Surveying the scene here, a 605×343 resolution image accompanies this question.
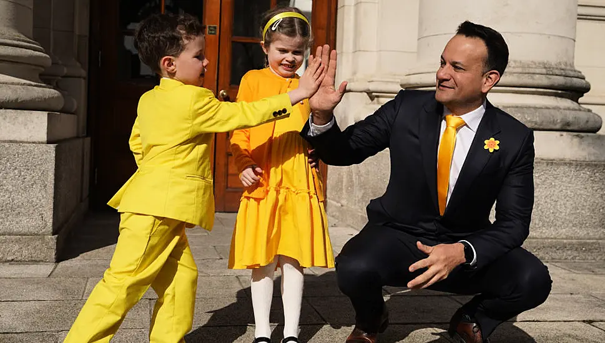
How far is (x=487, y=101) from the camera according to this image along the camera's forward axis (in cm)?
369

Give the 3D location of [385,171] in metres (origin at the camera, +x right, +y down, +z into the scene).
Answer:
(0.73, 0.00, 6.71)

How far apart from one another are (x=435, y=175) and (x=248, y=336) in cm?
123

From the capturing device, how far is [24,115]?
5.23m

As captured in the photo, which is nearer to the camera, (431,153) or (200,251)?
(431,153)

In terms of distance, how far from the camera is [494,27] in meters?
5.93

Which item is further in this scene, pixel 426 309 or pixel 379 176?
pixel 379 176

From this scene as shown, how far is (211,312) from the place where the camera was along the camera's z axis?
13.8 ft

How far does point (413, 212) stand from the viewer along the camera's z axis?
354cm

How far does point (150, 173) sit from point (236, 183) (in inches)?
200

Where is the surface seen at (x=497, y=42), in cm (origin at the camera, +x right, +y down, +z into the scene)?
(91, -60, 354)

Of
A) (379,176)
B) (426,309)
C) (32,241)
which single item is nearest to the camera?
(426,309)

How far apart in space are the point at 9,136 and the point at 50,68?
1958mm

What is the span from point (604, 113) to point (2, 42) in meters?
5.76

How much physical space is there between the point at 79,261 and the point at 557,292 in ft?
10.9

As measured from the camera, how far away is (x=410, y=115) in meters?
3.61

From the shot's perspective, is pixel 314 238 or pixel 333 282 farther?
pixel 333 282

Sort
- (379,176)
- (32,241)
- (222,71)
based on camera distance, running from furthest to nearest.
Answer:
(222,71) → (379,176) → (32,241)

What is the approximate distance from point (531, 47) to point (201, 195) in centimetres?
368

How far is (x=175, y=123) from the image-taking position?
320cm

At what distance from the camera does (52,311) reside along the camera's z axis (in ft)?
13.4

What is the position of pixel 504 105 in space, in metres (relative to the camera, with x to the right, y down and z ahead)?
(1.58, -0.52, 5.95)

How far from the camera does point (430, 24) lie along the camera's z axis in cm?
625
